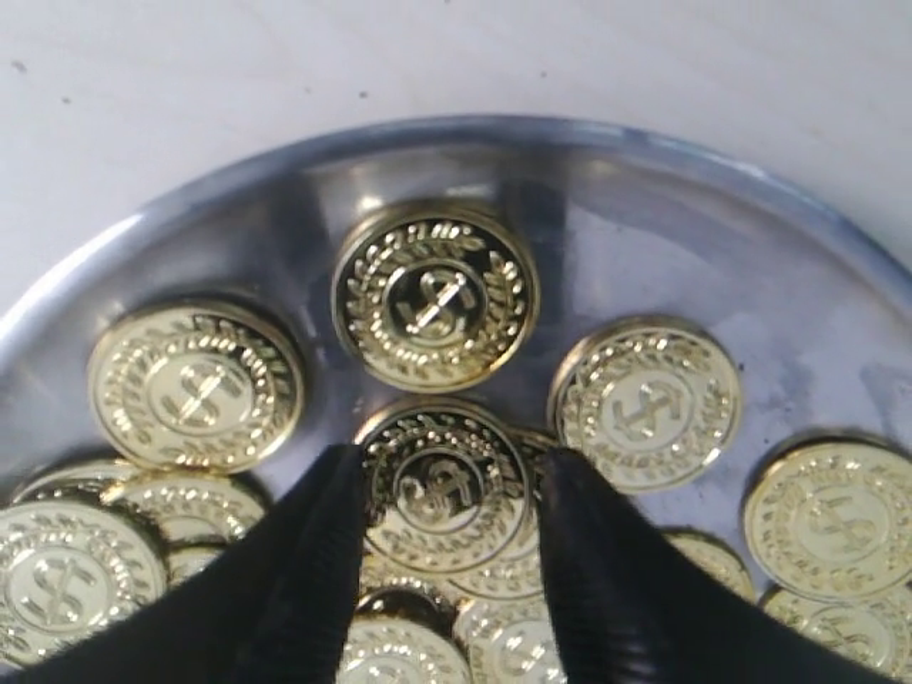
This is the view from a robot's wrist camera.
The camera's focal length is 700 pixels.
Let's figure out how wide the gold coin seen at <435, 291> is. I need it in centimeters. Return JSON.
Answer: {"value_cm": 3.5}
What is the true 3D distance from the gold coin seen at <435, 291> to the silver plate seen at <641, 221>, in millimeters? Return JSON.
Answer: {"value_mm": 36}
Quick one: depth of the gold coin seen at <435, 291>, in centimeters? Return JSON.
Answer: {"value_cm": 11.7}
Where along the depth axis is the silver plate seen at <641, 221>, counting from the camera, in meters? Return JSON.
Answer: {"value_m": 0.117}
